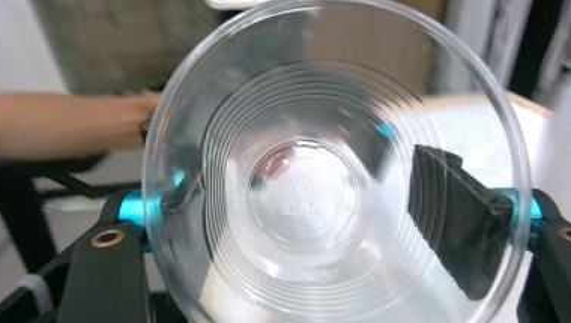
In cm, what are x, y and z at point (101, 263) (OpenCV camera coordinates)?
(-3.7, 2.0, 6.5)

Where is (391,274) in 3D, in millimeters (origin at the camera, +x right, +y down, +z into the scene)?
(35, 37, 108)

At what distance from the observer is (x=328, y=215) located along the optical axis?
4.67 inches

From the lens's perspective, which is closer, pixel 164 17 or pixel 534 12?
pixel 534 12

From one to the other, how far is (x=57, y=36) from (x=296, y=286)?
2.841 metres

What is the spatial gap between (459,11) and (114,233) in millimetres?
1983

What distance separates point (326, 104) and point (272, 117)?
0.86 inches

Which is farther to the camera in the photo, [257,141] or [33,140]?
[33,140]

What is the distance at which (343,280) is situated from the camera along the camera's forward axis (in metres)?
0.111

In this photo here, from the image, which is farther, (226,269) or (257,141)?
(257,141)

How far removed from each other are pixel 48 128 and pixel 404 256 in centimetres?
41.9

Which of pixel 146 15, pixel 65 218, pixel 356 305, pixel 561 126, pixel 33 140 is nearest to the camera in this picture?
pixel 356 305

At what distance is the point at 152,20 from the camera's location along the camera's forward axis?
229.4 centimetres

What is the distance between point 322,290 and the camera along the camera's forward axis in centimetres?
10.8

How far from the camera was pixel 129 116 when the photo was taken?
0.367 meters

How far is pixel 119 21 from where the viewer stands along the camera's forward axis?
2261 millimetres

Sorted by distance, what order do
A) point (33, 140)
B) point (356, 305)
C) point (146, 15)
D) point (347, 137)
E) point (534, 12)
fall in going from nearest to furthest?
point (356, 305) < point (347, 137) < point (33, 140) < point (534, 12) < point (146, 15)

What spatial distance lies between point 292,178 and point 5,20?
9.668 feet

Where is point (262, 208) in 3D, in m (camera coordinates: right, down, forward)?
(-0.009, 0.017, 0.122)

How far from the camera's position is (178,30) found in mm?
2359

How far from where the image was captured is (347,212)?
11.9 cm

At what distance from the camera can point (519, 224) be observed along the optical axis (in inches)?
3.13

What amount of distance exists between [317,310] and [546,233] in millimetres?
65
